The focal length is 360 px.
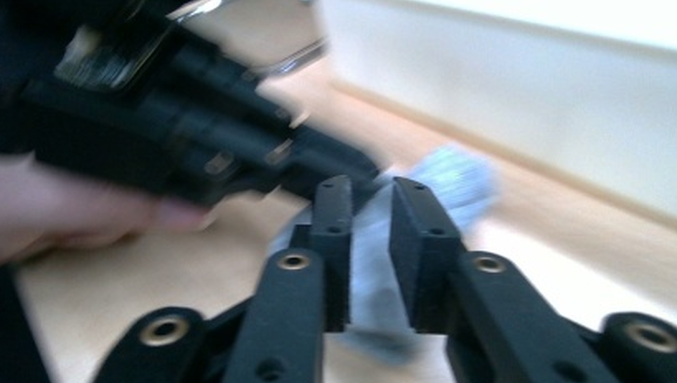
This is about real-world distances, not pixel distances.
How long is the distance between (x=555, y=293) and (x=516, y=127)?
0.078 m

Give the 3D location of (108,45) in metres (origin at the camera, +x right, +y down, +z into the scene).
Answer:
(-0.075, -0.048, 0.117)

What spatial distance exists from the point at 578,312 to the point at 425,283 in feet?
0.339

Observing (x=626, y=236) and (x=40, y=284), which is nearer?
(x=626, y=236)

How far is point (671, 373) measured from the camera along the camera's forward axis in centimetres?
4.9

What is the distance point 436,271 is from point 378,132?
0.163 meters

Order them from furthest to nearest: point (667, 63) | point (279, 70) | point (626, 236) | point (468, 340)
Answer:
point (279, 70), point (626, 236), point (667, 63), point (468, 340)

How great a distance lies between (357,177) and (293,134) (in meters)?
0.033

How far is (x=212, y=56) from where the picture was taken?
5.79 inches

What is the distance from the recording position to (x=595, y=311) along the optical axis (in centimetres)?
13.7

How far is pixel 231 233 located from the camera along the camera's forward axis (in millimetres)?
186

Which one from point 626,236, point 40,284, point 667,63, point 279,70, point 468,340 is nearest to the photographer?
point 468,340

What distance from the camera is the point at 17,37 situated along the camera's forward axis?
0.319 ft

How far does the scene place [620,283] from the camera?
0.143m

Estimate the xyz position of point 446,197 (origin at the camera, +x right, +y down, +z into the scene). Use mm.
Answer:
(40, 2, 132)

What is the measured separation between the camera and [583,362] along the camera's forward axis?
0.150ft

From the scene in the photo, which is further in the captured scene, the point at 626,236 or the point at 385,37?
the point at 385,37

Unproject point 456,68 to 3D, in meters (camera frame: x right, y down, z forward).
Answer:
(0.058, -0.060, 0.176)

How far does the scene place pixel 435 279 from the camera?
7.2 centimetres

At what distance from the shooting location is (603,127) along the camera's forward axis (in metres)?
0.145

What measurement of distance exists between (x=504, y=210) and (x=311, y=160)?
101mm

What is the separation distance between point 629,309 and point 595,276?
1.6 centimetres

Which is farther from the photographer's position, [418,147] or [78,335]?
[418,147]
